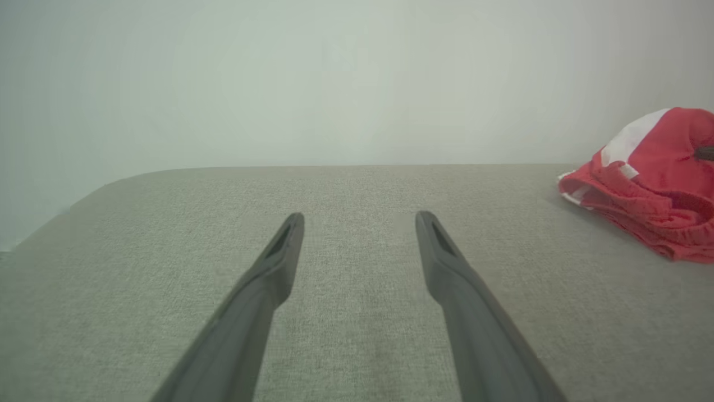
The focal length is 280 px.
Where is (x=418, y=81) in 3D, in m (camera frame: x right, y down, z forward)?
(0.111, -0.218, 0.501)

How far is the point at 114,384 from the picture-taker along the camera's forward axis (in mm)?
143

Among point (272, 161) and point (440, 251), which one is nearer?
point (440, 251)

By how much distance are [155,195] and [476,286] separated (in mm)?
377

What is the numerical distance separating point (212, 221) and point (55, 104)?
0.502 m

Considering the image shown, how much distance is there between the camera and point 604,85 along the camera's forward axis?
20.54 inches

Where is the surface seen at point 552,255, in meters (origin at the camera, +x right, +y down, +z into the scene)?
(0.167, 0.046, 0.228)

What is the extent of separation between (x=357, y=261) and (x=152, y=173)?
36.7 cm

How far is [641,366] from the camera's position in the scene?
0.495 feet

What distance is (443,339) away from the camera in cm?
16.6

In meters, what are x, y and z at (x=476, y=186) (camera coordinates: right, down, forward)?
(0.147, -0.018, 0.334)

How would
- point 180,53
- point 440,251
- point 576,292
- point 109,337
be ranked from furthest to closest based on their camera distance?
point 180,53, point 576,292, point 109,337, point 440,251

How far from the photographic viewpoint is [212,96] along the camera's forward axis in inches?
19.27

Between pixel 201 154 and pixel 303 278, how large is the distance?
45.3cm

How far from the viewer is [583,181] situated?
0.275m

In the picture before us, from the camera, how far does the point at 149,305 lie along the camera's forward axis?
0.187 metres

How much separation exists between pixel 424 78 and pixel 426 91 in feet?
0.075

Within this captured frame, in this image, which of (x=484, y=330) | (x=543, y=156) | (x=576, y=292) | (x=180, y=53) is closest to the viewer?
(x=484, y=330)

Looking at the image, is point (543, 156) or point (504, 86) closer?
point (504, 86)

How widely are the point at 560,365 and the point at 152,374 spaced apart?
0.242 meters

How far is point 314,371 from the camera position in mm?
152

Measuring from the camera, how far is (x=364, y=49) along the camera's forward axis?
1.544 feet

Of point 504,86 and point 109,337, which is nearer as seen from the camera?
point 109,337
